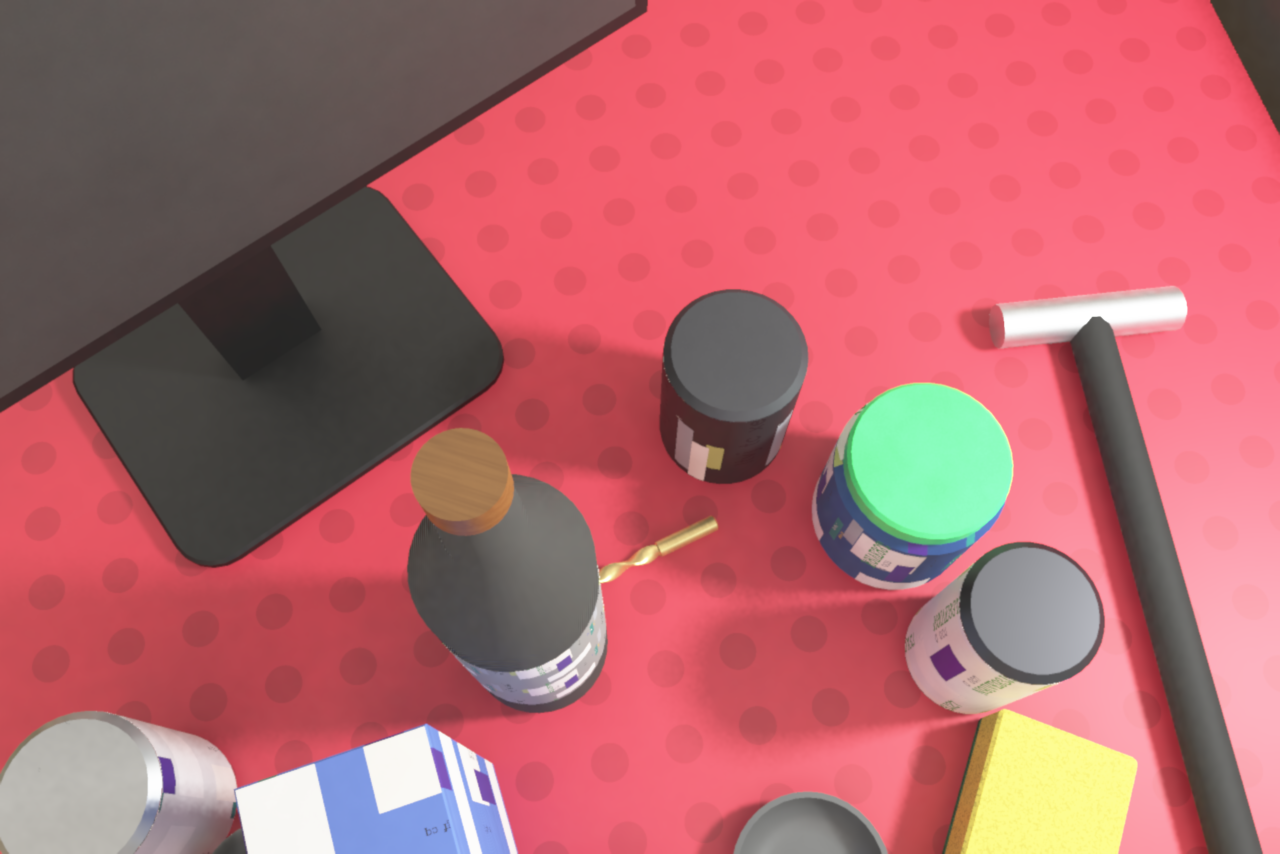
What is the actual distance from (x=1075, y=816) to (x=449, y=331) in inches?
17.05

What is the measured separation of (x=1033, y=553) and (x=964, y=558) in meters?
0.125

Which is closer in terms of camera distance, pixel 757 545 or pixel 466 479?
pixel 466 479

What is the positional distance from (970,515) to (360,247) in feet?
1.314

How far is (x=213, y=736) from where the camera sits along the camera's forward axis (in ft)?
2.006

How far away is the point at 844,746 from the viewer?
0.610m

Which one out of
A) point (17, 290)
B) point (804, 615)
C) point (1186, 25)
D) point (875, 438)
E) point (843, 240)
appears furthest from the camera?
point (1186, 25)

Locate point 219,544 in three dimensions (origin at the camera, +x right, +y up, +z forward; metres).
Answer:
(-0.237, -0.066, 0.639)

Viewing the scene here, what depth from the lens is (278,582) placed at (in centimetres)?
64.1

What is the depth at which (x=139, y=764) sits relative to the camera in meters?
0.501

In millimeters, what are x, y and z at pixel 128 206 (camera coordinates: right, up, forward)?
(-221, 95, 490)

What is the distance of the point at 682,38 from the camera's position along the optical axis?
774 millimetres

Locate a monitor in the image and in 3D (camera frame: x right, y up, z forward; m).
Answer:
[193, 207], at (-0.203, 0.100, 0.516)

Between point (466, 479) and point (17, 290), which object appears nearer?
point (466, 479)

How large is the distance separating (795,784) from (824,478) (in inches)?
6.44

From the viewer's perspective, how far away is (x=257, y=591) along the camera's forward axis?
63.9 cm

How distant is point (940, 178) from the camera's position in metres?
0.735

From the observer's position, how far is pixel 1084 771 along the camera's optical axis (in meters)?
0.567
